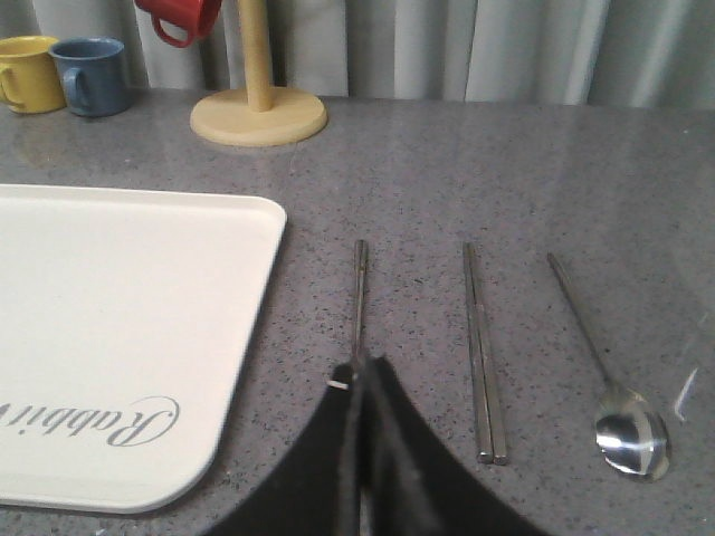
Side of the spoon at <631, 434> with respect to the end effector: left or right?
With respect to the fingers, the spoon at <631, 434> is located on the right.
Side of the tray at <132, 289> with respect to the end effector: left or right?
With respect to the fingers, the tray at <132, 289> is located on the left.
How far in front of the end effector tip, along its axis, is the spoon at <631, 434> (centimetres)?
The spoon at <631, 434> lies ahead of the gripper tips, along the gripper axis, by 14.1 cm.
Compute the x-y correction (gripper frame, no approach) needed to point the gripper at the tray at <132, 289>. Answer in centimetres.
To center the tray at <132, 289> on the tool axis, the gripper moves 15.5 cm to the left and 8.3 cm down.
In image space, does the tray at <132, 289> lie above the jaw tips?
Yes.
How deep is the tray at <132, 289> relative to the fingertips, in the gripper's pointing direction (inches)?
The tray at <132, 289> lies ahead of the gripper tips, along the gripper axis, by 9.6 in.
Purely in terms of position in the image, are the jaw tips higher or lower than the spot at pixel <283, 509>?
The jaw tips are higher in the image.
